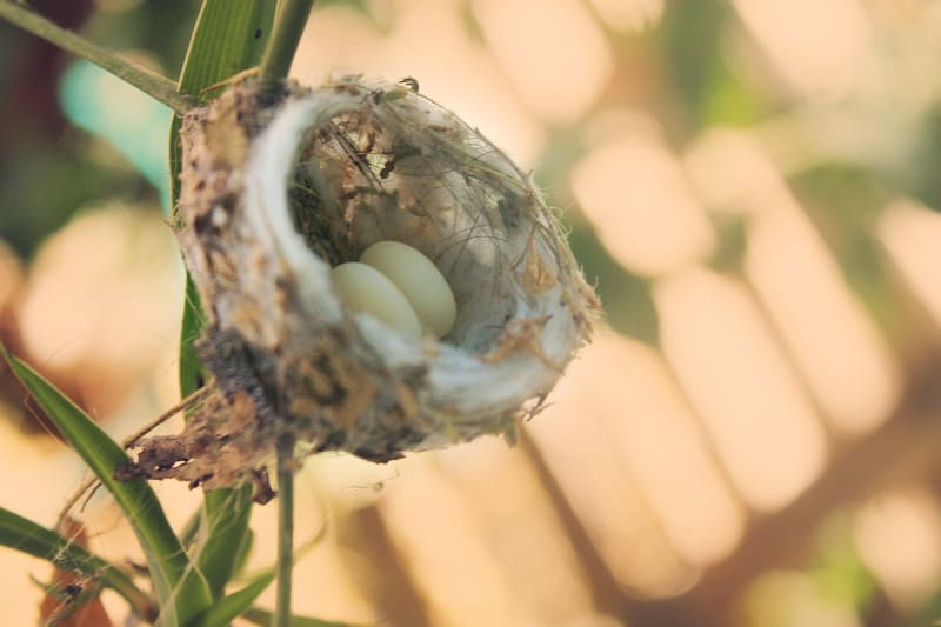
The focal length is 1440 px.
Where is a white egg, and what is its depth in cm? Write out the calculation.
Position in the image: (415, 284)
Endpoints: (378, 241), (453, 326)
Apparent span = sqrt((453 - 378)^2 + (326 - 241)^2) = 113 px
Physical span ≈ 1.2 cm
Depth = focal length * physical span / apparent span = 1440 * 1.2 / 113 = 15.3 cm
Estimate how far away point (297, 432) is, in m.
0.13
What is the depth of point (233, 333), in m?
0.13
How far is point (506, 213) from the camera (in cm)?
15.8
